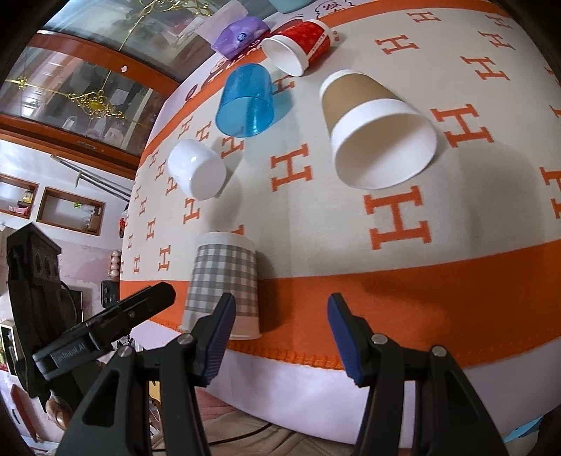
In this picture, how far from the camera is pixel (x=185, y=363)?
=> 6.6 cm.
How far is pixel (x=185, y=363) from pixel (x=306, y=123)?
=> 22.8 cm.
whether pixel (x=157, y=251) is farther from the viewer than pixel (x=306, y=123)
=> Yes.
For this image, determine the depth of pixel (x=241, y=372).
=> 19.7 cm.
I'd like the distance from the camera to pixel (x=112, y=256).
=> 116.0 cm.
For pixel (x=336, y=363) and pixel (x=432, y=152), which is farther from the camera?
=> Pixel (x=336, y=363).
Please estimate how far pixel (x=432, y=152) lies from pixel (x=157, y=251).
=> 42.1 cm.
